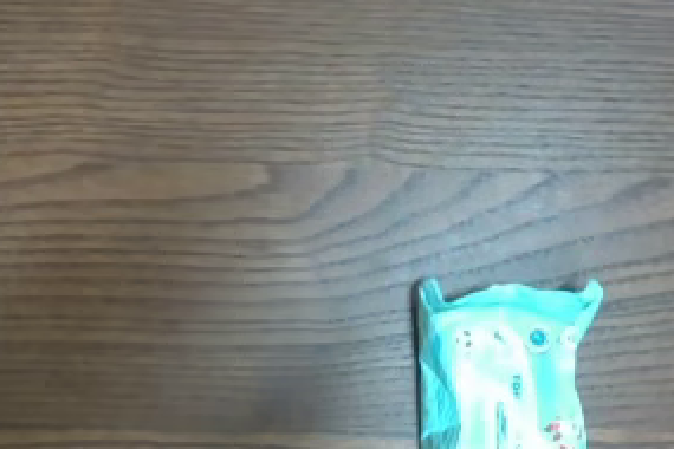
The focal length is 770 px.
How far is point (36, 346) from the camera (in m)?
0.350
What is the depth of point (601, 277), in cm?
35.6
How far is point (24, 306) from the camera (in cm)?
35.0
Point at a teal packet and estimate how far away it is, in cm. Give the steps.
Position in the image: (502, 410)
Edges: (421, 426), (581, 427)
Size in pixels = √((581 - 421)² + (427 - 426)²) = 160 px
Actual size ≈ 6.9 cm
Depth = focal length × actual size / size in pixels = 770 × 6.9 / 160 = 33.2 cm
